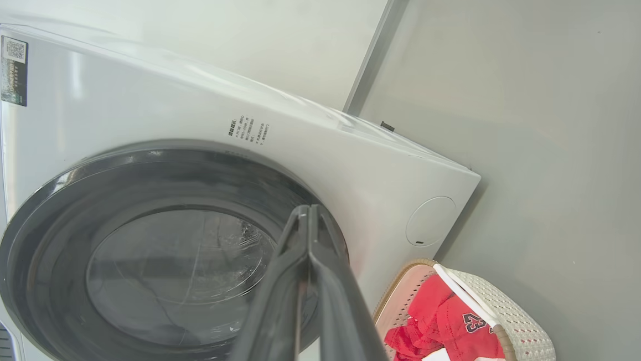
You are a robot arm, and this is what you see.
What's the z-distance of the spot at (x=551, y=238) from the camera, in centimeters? 40.7 cm.
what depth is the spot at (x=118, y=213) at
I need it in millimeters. 353 mm.
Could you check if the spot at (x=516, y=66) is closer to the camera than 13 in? No.
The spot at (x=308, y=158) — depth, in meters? 0.410 m.
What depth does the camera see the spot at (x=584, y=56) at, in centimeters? 43.1 cm.
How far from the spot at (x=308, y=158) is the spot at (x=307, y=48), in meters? 0.622 m.
